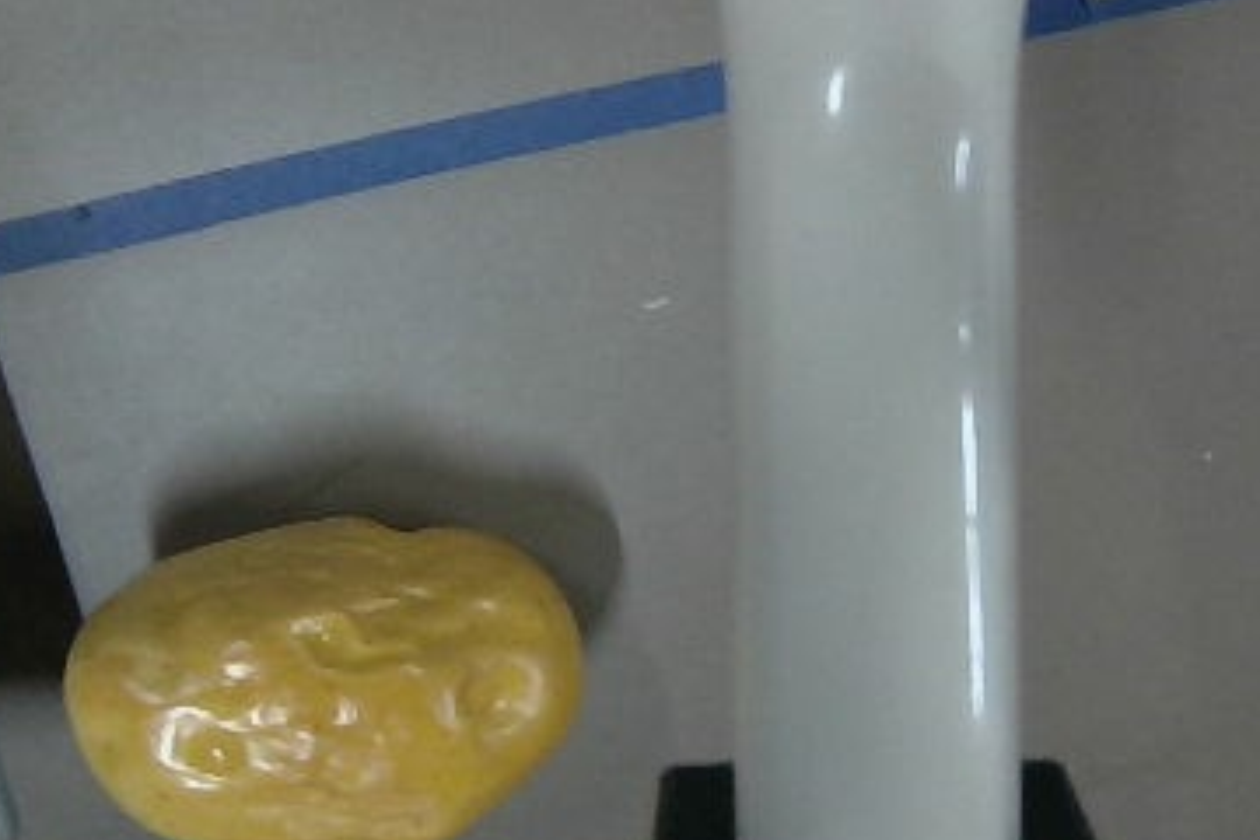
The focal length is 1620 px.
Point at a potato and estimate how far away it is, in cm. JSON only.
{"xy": [327, 687], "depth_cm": 28.7}
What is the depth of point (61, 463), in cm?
31.9
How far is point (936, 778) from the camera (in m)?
0.127
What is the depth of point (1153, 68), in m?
0.316
